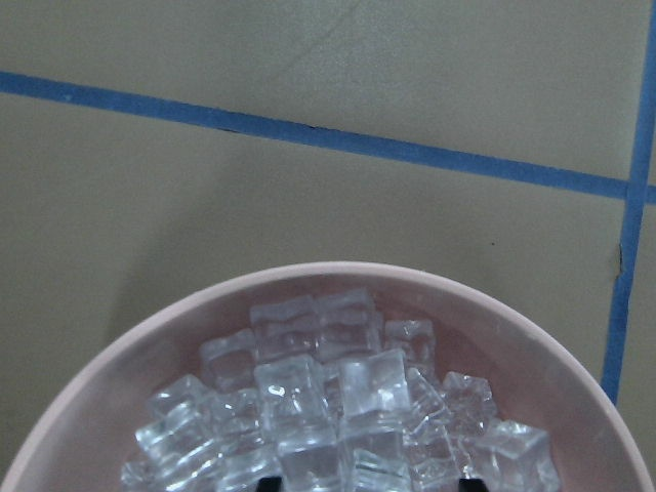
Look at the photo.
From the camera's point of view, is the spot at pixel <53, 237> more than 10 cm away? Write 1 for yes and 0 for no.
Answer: 1
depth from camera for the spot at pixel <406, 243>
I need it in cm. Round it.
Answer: The camera is 24 cm from the spot at pixel <406, 243>.
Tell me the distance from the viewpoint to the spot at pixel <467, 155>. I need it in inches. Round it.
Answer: Close to 9 in.
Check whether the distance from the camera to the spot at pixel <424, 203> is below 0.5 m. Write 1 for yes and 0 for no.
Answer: 1
